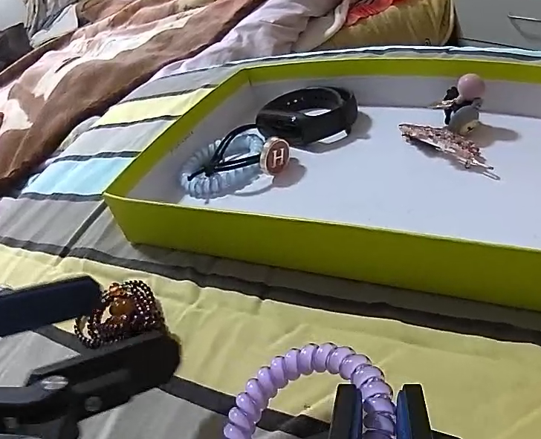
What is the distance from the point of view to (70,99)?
712 mm

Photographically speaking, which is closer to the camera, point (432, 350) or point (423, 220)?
point (432, 350)

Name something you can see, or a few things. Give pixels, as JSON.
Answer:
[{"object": "springy purple coil tie", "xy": [304, 418]}]

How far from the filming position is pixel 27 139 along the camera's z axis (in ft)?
2.137

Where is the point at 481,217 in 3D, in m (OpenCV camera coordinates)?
(0.089, -0.002, 0.179)

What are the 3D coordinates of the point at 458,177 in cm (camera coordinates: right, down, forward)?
(8.8, -2.2, 20.4)

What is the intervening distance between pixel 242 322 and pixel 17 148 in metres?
0.666

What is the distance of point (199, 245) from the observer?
211mm

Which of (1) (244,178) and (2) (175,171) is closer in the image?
(1) (244,178)

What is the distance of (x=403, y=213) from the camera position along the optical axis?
195 mm

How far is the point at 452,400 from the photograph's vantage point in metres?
0.125

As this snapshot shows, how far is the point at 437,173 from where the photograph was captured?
21.0cm

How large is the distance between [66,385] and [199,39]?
82.0 cm

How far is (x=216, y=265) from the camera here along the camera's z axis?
0.688 ft

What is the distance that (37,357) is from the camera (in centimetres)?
20.5

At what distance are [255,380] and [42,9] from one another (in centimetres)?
283.0

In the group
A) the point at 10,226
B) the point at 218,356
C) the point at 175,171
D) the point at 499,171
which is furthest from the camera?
the point at 10,226

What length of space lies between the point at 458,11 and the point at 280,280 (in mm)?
974
